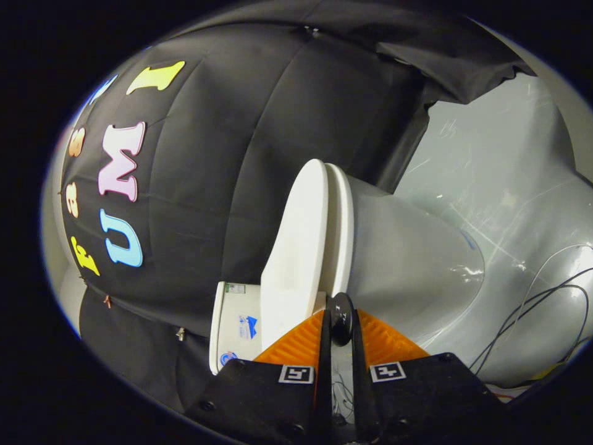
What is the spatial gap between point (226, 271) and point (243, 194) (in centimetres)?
41.9

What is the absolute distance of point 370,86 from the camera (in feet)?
1.838

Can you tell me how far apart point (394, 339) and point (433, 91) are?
1.009 metres

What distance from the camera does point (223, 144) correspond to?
2.068ft

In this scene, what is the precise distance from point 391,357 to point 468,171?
0.653 metres

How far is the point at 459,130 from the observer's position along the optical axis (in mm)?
470

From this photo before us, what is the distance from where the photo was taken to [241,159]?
0.667 meters

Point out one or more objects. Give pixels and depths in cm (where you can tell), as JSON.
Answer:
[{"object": "white boxy cistern", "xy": [235, 327], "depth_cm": 46.1}, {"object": "white ceramic toilet", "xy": [414, 259]}, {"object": "white seat ring", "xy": [341, 235]}, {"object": "round black knob", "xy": [341, 317]}, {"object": "black cloth wall", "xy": [235, 154], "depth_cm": 65.6}]

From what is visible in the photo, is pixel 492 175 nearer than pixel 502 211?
No

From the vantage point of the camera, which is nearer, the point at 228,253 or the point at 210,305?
the point at 228,253

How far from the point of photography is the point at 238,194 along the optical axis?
728 mm

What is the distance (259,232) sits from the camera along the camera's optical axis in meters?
0.810

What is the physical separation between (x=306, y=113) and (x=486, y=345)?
0.928m

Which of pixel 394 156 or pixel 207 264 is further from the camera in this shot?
pixel 207 264

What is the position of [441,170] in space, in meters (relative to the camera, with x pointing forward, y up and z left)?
(0.536, 0.212, -0.479)

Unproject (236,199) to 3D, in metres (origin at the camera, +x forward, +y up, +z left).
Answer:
(0.734, 0.099, 0.226)

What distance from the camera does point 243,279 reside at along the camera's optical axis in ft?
2.993

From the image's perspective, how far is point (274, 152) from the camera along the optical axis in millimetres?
669
